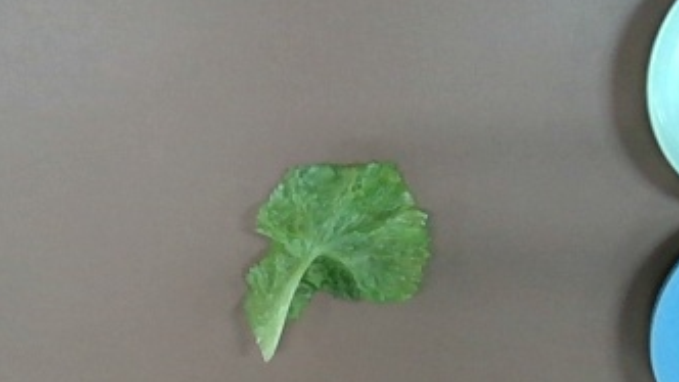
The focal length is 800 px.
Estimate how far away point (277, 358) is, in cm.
63.3
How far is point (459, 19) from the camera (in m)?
0.59
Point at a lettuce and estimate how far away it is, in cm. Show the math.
Location: (344, 229)
Edge pixels: (246, 279), (417, 204)
Span in pixels = sqrt((417 - 246)^2 + (279 - 204)^2) = 187 px
Physical span: about 14.2 cm
Depth = focal length * physical span / span in pixels = 800 * 14.2 / 187 = 60.7 cm
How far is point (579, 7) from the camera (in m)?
0.59
